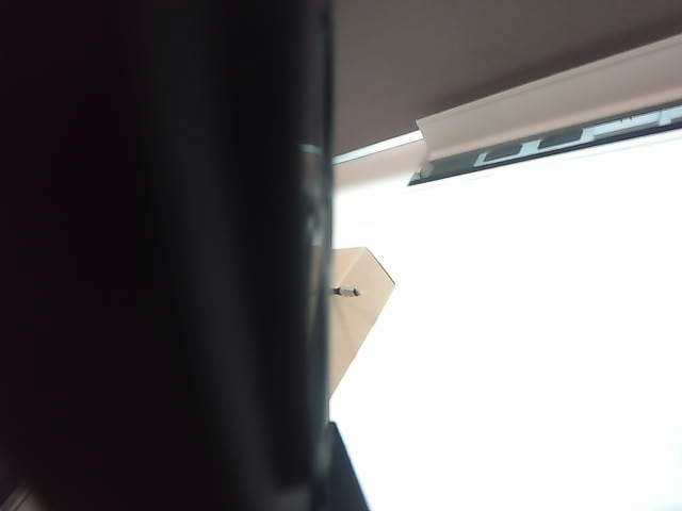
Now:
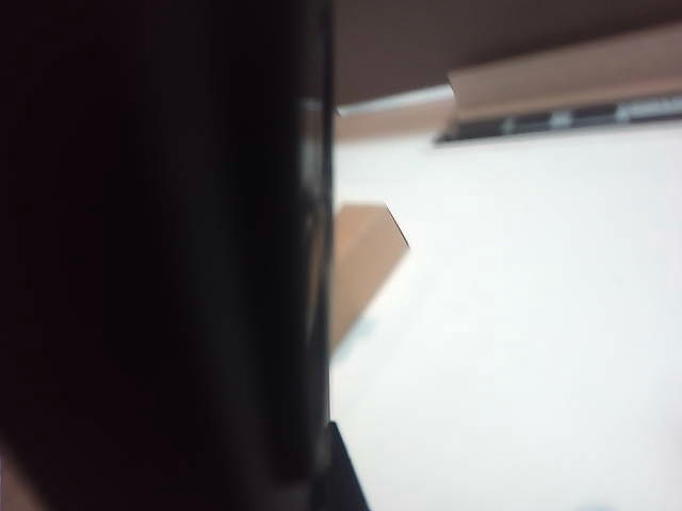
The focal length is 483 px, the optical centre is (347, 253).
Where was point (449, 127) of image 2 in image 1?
[422, 167]
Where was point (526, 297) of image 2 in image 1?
[516, 323]
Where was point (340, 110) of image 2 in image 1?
hidden
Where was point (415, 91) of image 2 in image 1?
[388, 137]
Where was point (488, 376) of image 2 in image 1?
[487, 407]
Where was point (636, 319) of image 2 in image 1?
[625, 332]
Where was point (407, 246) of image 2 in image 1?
[393, 283]
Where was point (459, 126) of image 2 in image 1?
[433, 164]
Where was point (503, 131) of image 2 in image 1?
[477, 164]
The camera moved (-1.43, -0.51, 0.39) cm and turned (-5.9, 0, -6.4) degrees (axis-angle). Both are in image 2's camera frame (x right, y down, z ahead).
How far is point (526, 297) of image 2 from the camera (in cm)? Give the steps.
Match in image 1: (516, 323)
Lens distortion: small
Without the rotation = (516, 323) rotated by (5.9, 0, 6.4) degrees = (508, 291)
Shift in x = 508 − 526 = -18 px
Pixels from centre = 508 − 347 = 161 px
Depth = (focal length × move right − pixels from centre × move ahead) ÷ shift = (483 × (-1.43) − 161 × 0.39) ÷ (-18) = (-690.69 − 62.79) ÷ (-18) = -753.48 ÷ (-18) = 41.9 cm
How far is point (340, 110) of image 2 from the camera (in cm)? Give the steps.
Match in image 1: hidden, so can't triangulate
Depth ≈ 97.1 cm
